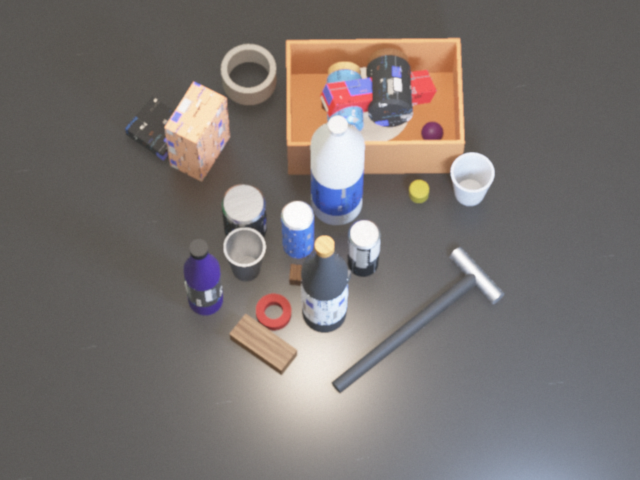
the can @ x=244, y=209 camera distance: 367 centimeters.
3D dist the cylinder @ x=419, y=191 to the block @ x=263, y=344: 39 centimeters.
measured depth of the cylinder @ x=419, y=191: 378 centimeters.
